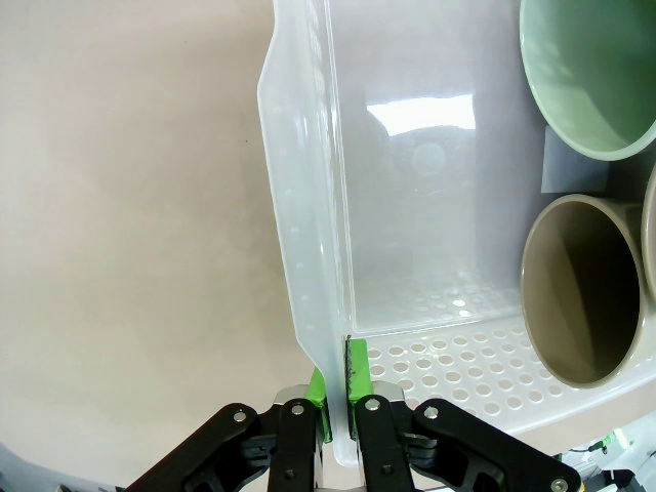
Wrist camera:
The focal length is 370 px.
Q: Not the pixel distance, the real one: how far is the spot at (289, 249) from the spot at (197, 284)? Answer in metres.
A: 0.114m
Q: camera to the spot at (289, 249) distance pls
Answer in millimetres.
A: 92mm
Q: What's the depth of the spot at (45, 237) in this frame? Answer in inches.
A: 6.7in
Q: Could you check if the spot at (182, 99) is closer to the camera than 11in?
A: Yes
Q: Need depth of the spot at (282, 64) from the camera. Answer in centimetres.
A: 7.8cm
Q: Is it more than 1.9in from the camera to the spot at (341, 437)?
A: Yes
